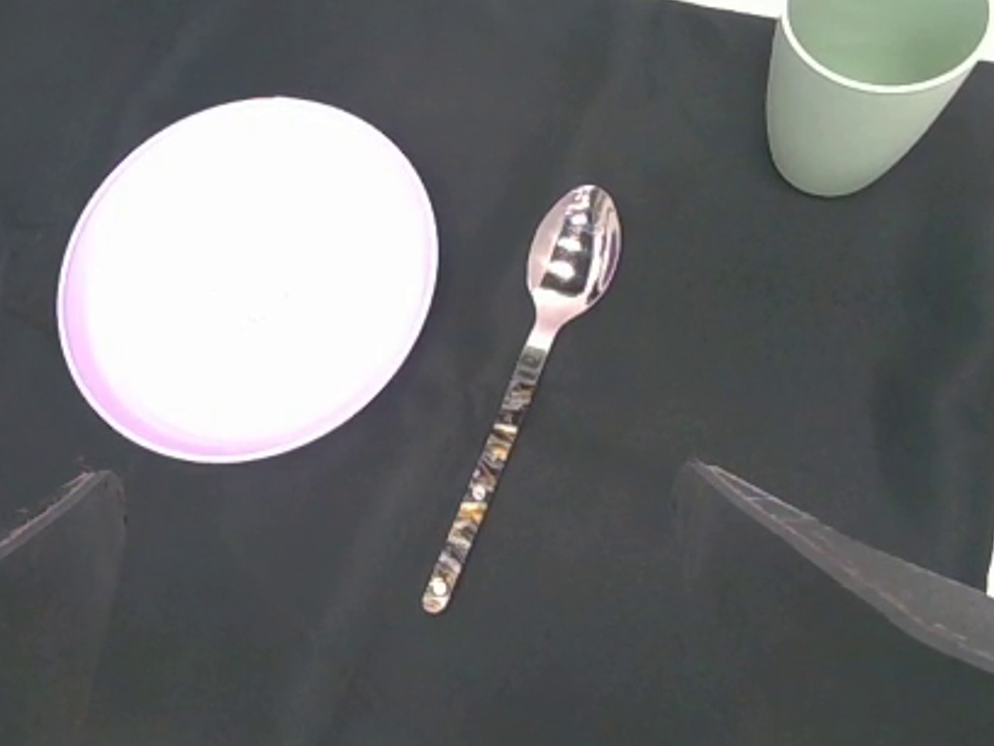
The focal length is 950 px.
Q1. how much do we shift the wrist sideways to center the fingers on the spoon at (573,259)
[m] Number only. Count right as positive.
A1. +0.080

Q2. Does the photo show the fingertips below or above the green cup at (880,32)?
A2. below

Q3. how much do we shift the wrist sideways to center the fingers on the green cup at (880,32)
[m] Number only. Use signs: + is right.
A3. +0.209

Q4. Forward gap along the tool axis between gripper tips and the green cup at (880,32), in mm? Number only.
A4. 298

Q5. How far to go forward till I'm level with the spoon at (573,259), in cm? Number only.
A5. 24.6

